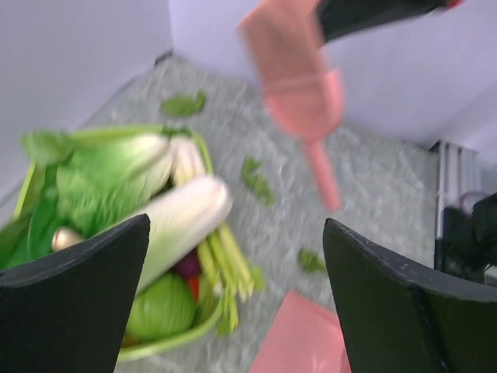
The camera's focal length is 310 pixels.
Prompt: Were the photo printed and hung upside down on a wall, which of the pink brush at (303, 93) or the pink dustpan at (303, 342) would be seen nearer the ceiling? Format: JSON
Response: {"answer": "the pink dustpan"}

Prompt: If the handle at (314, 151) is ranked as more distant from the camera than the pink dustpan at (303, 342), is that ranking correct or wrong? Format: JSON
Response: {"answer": "wrong"}

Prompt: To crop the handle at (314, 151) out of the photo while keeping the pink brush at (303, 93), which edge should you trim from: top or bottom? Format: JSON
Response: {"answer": "bottom"}

